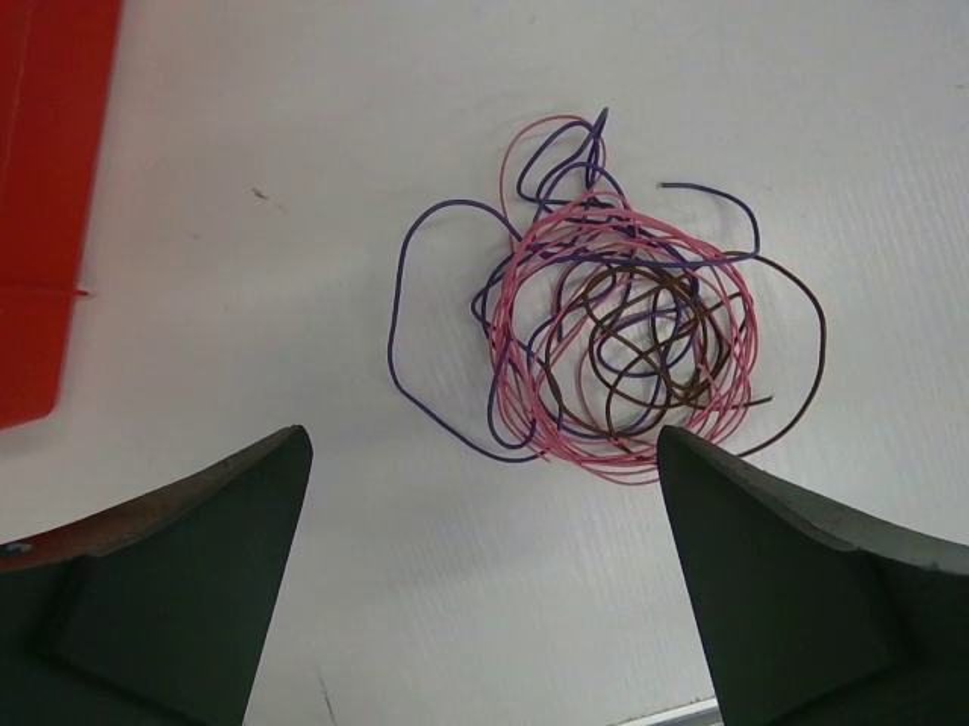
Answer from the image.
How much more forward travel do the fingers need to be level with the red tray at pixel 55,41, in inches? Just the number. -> 5.9
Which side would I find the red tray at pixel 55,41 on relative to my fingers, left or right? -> left
